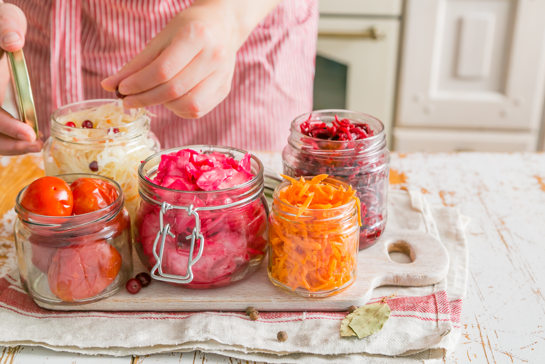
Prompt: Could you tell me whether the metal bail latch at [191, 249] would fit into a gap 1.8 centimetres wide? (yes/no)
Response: no

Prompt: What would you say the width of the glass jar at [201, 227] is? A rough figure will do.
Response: ~11 centimetres

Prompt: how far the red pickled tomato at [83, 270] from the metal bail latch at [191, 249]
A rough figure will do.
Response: ~9 centimetres

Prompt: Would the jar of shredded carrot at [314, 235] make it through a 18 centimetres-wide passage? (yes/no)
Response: yes

